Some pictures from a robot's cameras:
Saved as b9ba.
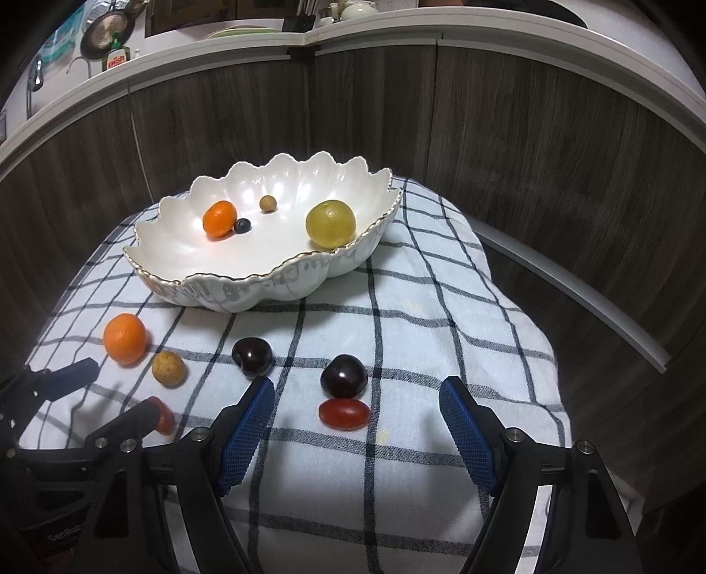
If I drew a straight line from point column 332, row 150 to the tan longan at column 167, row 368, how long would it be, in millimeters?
631
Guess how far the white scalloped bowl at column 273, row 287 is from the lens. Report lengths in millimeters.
165
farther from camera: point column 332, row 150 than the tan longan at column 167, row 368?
yes
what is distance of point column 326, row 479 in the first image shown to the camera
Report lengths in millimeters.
124
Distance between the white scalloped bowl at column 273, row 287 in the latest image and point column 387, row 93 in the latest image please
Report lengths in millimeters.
478
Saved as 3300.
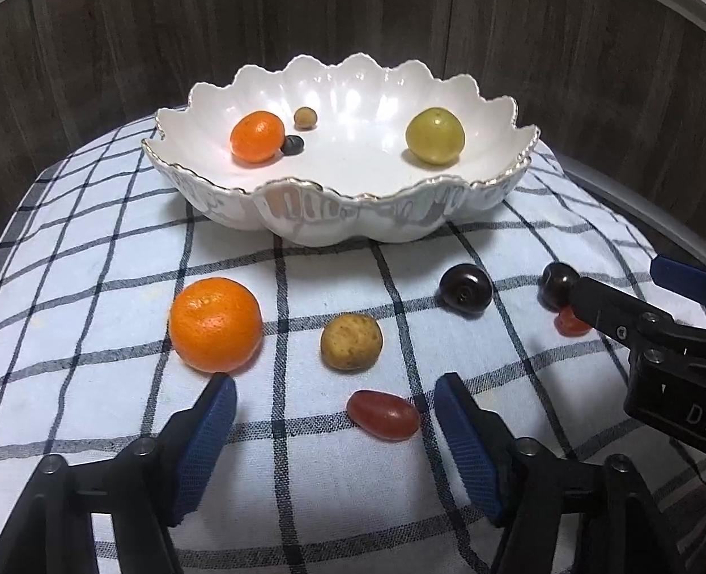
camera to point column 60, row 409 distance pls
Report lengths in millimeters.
124
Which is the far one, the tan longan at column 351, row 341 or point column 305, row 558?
tan longan at column 351, row 341
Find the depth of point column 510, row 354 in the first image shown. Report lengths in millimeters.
172
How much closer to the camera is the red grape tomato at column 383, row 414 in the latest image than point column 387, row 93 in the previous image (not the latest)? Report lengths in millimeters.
280
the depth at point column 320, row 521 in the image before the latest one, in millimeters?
105
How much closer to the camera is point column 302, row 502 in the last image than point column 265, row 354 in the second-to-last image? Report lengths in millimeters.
52
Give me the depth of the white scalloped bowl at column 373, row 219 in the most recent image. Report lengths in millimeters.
157
